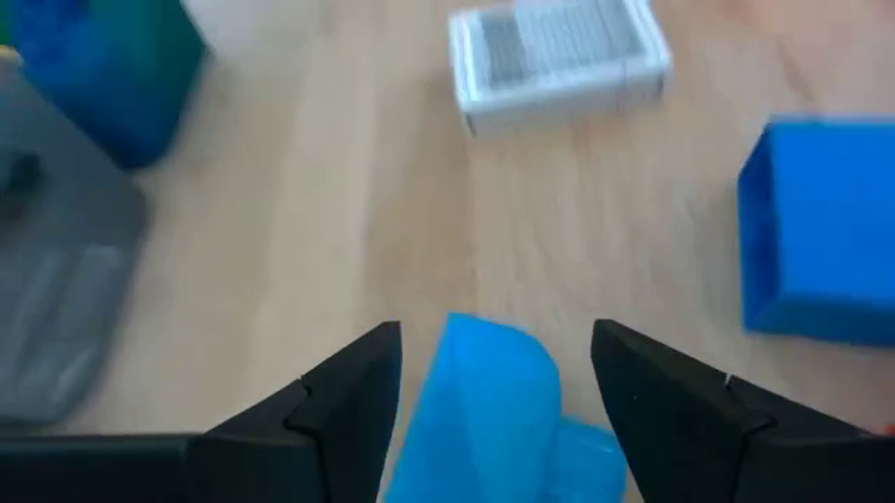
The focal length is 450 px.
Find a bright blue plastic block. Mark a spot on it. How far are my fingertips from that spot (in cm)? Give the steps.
Where the fingertips would meet: at (493, 335), depth ≈ 11.0 cm
Bright blue plastic block: at (815, 189), depth ≈ 13.1 cm
Forward = object depth − fingertip depth = 13.1 − 11.0 = 2.1 cm
Right of the fingertips ≈ 9.7 cm
Down from the fingertips ≈ -3.9 cm
Distance = √(forward² + right² + down²) = √(2.1² + 9.7² + (-3.9)²) = 10.7 cm
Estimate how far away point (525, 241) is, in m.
0.180
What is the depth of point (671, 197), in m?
0.176
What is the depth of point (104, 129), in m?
0.222
